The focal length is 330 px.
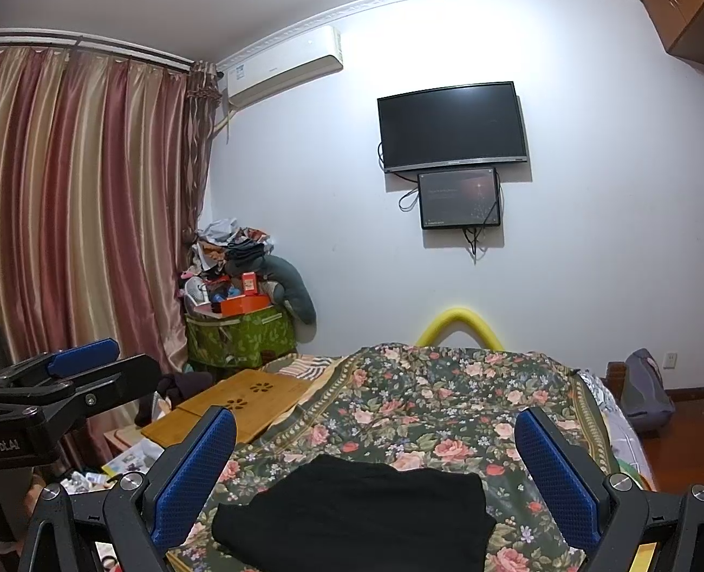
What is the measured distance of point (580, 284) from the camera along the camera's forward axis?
1.387m

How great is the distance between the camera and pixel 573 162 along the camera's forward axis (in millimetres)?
1313

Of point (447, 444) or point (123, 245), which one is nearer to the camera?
point (447, 444)

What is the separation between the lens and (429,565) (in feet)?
0.813

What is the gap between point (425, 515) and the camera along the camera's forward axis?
0.325m

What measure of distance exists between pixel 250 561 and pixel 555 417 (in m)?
0.657

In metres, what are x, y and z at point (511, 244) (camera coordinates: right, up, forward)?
(0.782, 0.222, 1.519)

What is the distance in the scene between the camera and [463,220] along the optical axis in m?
1.530

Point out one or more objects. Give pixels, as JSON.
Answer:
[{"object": "curtains", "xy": [59, 220]}]

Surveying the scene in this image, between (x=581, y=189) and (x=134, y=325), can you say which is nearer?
(x=581, y=189)

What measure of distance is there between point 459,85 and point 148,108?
1.906 metres

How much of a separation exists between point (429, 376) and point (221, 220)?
1.798 m

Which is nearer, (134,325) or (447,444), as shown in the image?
(447,444)

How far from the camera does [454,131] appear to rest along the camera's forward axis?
1.484m

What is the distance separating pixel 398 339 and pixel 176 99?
225.7 centimetres

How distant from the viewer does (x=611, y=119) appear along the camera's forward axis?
1.167 meters

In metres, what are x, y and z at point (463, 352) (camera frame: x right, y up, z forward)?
(0.345, -0.204, 0.981)

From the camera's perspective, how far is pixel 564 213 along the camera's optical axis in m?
1.377
